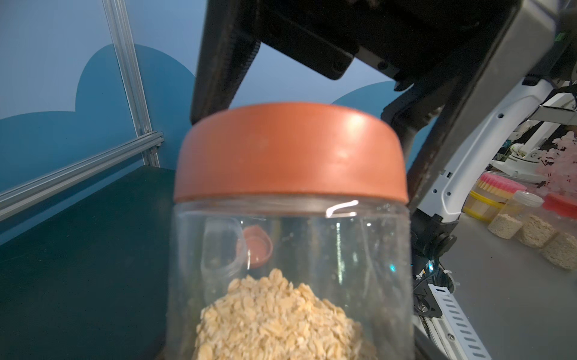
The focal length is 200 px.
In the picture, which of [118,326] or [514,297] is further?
[514,297]

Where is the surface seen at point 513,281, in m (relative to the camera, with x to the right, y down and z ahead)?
(0.517, 0.185, 0.454)

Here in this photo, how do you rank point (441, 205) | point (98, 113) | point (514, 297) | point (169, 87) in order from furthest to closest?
point (169, 87) > point (98, 113) > point (514, 297) > point (441, 205)

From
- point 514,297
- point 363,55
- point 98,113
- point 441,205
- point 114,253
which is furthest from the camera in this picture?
point 98,113

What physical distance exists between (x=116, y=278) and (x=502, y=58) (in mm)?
461

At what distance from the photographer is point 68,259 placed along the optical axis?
342 millimetres

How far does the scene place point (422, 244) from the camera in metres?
0.35

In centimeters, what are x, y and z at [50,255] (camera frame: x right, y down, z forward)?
(-39.8, 9.8, 34.3)

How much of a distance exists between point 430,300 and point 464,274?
0.16 meters

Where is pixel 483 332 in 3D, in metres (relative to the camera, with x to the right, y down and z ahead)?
(0.341, 0.223, 0.345)

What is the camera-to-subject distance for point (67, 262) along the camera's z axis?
33.6 cm

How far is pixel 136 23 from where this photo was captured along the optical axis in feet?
1.69

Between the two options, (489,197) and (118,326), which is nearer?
(118,326)

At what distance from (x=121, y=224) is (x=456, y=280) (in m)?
0.72

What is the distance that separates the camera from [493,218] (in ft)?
2.00

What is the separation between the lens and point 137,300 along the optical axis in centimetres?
30.4

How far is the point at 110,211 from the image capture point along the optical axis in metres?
0.45

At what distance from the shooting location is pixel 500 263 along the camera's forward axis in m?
0.49

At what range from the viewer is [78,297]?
29.5cm

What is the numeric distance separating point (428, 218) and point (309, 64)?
33.9 cm

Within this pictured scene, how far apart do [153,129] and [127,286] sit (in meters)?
0.49

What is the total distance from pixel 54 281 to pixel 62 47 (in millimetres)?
424
